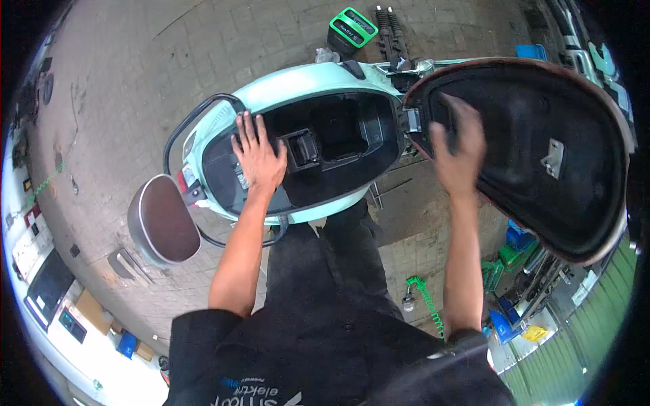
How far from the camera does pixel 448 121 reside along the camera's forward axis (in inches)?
9.86

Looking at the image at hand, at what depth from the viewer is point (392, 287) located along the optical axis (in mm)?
1887

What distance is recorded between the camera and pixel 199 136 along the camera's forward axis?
1.645ft

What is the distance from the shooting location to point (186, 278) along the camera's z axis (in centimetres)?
171.4

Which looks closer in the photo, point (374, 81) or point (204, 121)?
point (204, 121)

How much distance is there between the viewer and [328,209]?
631 millimetres

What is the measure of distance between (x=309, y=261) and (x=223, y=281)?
28.0 cm

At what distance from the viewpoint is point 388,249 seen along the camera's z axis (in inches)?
63.76

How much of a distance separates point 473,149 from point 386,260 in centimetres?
159.1

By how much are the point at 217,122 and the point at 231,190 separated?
0.597ft

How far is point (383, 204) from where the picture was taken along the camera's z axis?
4.545 ft

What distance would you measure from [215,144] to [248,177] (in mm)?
123

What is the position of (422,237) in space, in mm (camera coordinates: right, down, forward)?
(808, 296, 1568)

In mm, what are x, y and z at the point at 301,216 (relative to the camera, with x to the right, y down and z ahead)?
(-66, 47, 622)

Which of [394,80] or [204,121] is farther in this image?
[394,80]

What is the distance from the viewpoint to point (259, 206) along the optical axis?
42.0 cm

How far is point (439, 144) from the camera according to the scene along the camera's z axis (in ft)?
0.889

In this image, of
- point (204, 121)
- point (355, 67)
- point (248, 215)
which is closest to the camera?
point (248, 215)

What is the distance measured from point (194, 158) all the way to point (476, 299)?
0.758 metres

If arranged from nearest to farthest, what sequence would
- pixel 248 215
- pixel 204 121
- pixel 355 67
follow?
pixel 248 215 < pixel 204 121 < pixel 355 67

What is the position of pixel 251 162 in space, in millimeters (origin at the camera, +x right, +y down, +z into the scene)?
(-164, -86, 448)

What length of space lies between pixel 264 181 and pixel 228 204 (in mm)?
153

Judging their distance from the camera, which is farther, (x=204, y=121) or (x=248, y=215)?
(x=204, y=121)
